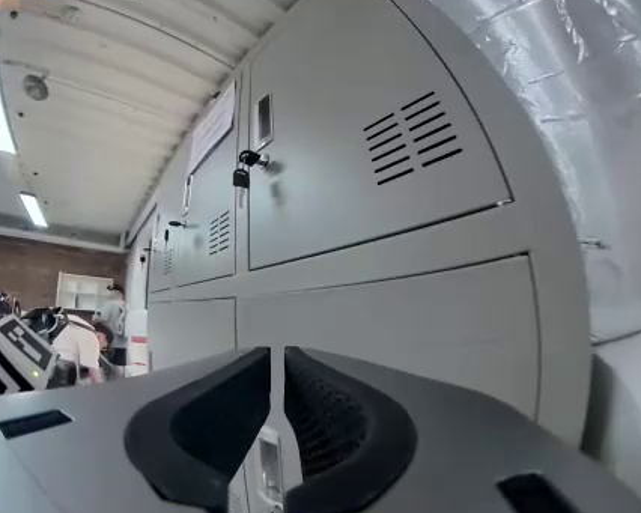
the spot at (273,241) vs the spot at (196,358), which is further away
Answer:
The spot at (196,358).
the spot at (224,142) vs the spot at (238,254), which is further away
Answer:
The spot at (224,142).
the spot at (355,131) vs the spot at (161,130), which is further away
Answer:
The spot at (161,130).
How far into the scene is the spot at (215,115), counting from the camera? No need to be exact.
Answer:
About 16 inches.
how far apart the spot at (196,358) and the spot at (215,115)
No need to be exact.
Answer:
About 20 inches.
